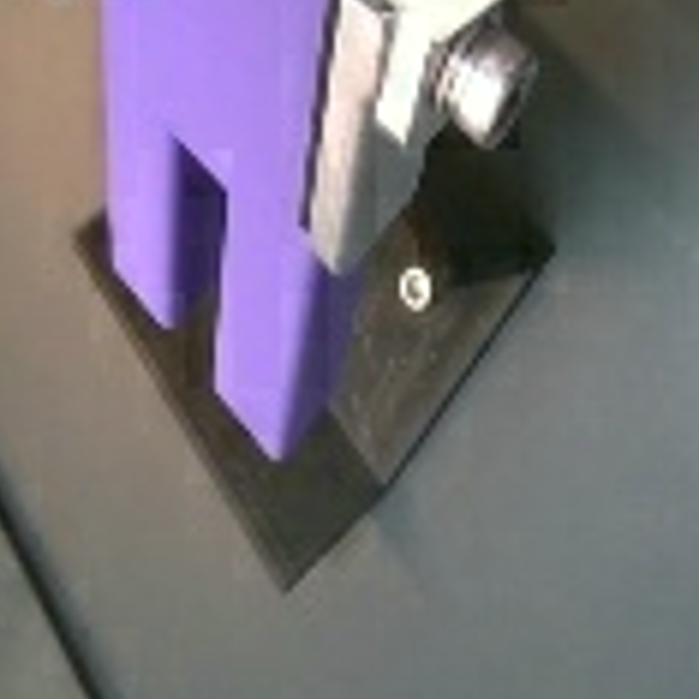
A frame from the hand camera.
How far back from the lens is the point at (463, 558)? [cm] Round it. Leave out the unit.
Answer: 30
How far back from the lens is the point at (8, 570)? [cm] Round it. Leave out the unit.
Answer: 39
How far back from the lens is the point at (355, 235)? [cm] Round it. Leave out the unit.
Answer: 13
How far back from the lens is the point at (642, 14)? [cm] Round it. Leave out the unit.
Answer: 26
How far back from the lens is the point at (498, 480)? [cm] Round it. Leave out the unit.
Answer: 29
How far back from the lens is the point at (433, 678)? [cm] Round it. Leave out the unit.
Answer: 31
